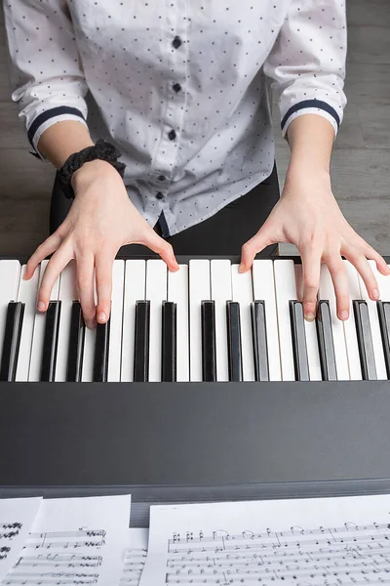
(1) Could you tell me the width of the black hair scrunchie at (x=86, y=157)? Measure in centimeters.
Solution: around 8.1cm
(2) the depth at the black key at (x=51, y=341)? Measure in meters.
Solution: around 0.875m
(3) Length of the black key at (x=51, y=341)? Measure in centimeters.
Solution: around 8.4cm
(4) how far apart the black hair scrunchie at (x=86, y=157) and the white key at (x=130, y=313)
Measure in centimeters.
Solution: around 23.4cm
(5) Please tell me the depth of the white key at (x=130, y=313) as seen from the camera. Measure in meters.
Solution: around 0.900m
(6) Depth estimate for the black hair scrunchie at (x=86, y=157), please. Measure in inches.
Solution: around 40.3in
